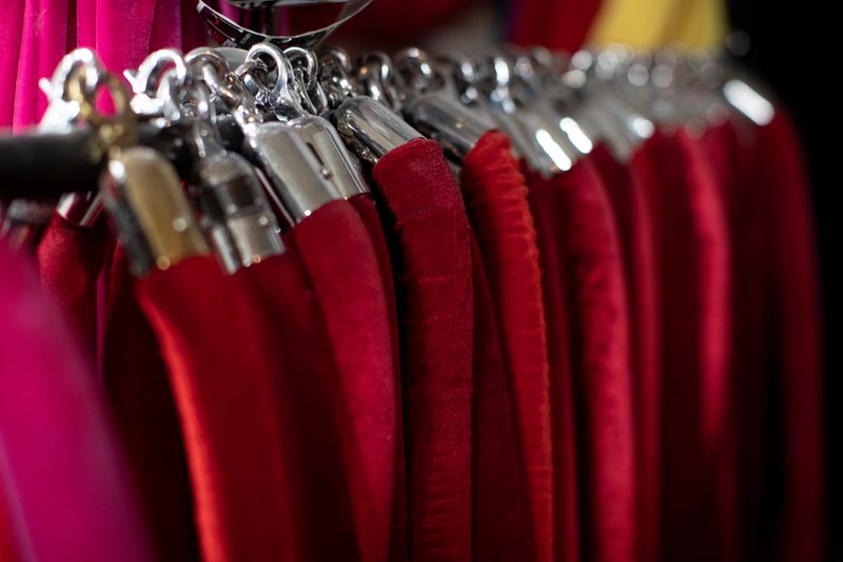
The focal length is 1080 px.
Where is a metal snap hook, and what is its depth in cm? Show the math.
Position in the image: (59, 91)
Endpoints: (45, 131), (89, 49)
Span in the image = sqrt((89 - 45)^2 + (131 - 49)^2) = 93 px
Real span: about 4.0 cm
Distance = focal length * real span / span in the image = 1080 * 4.0 / 93 = 46.5 cm
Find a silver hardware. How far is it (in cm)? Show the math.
Position in the image: (371, 128)
Endpoints: (333, 113), (423, 137)
Span in the image = sqrt((423 - 333)^2 + (137 - 113)^2) = 93 px
Real span: about 4.6 cm
Distance = focal length * real span / span in the image = 1080 * 4.6 / 93 = 53.4 cm
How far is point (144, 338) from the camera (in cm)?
48.3
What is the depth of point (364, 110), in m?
0.546
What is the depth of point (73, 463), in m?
0.402
